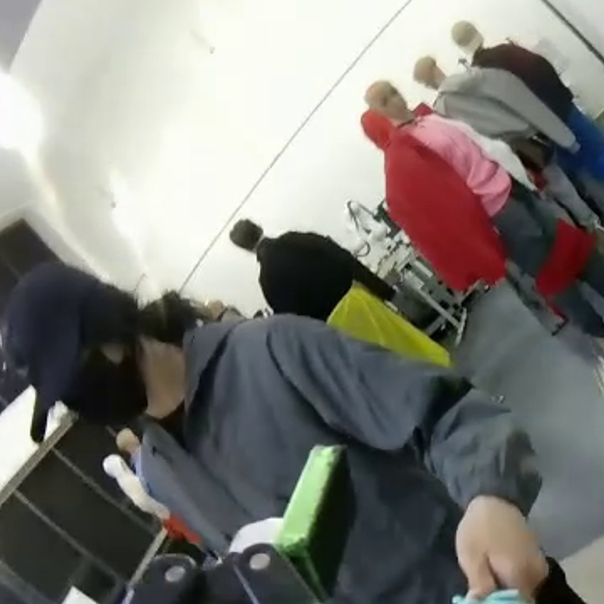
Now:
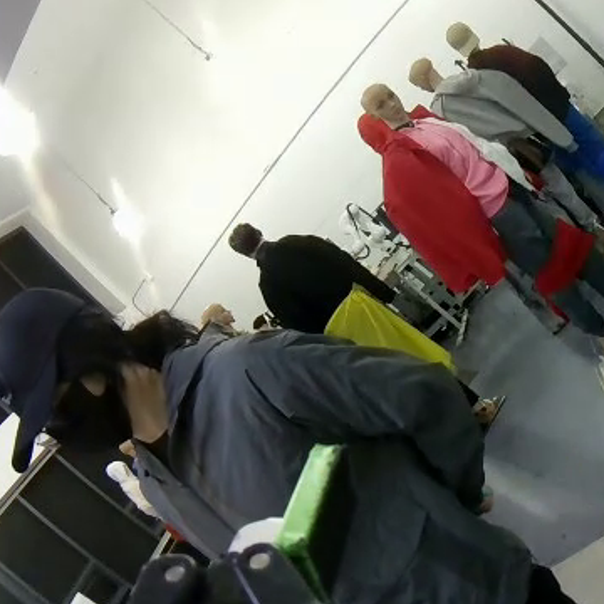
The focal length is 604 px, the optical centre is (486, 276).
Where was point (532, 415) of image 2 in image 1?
[530, 415]
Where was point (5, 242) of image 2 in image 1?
[6, 234]
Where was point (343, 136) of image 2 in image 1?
[345, 133]
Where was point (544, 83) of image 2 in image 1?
[547, 82]
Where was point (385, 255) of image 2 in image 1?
[385, 253]
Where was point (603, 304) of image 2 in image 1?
[602, 305]
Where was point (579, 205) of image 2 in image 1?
[580, 205]
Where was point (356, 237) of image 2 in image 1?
[357, 234]
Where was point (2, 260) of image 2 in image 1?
[2, 253]
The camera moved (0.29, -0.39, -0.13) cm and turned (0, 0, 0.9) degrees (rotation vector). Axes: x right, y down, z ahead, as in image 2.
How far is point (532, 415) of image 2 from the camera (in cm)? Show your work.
Match in image 1: (530, 415)
Lens distortion: small
Without the rotation = (530, 415) rotated by (0, 0, -0.9) degrees = (532, 414)
Disparity in y = 414 − 415 = -1 px, too small to triangulate
Depth ≈ 296.1 cm
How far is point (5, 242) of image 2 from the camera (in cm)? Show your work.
Match in image 1: (6, 234)
Lens distortion: too large to triangulate
Depth ≈ 496.6 cm
